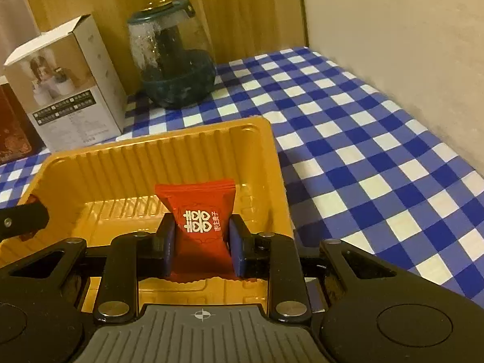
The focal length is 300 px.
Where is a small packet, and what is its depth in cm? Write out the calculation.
Position in the image: (201, 207)
Opposite edges: (194, 183), (201, 279)
Size in pixels = √((201 − 194)² + (279 − 183)²) = 96 px
Actual size ≈ 4.5 cm
Distance from the camera = focal length × actual size / size in pixels = 300 × 4.5 / 96 = 14.1 cm
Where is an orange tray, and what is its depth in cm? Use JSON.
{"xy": [96, 193], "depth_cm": 35.2}
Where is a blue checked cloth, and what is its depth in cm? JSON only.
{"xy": [372, 180], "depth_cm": 27.7}
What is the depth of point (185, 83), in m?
0.455
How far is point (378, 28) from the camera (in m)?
0.352
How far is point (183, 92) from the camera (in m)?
0.463
